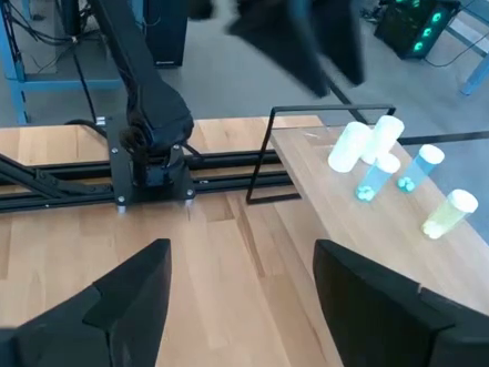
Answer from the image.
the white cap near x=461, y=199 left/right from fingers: right 263 mm
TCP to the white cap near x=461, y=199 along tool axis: 254 mm
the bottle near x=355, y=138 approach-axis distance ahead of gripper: 337 mm
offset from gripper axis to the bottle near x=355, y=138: right 175 mm, down 32 mm
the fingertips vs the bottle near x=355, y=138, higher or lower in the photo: lower
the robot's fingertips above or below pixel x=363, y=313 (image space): above
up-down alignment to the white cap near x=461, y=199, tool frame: down 80 mm
